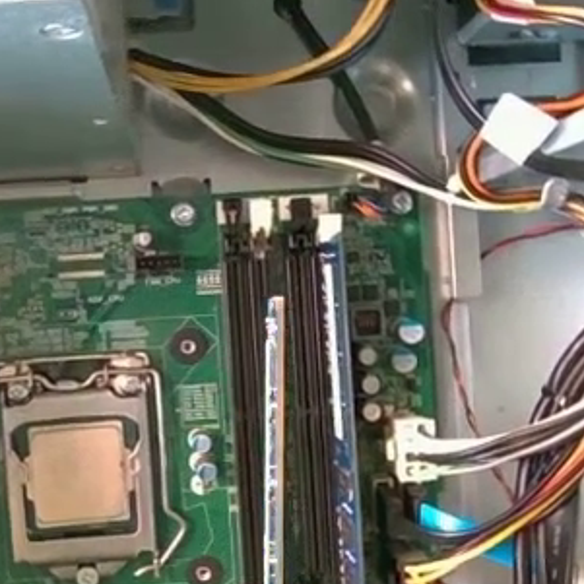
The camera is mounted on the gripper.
Input: How wide must the gripper open to fit around the CPU socket located at x=82, y=416?
Output: approx. 5.0 centimeters
Input: Distance of the CPU socket located at x=82, y=416 from the lens?
Output: approx. 24.8 centimeters
